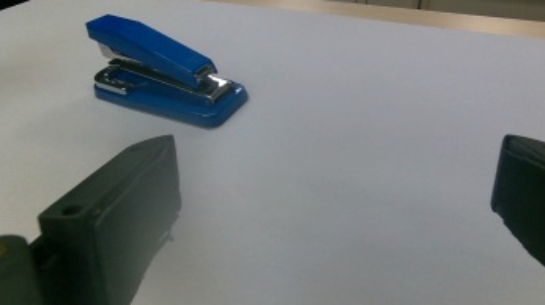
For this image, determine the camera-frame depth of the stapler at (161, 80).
26 cm, roughly.

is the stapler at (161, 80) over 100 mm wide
no

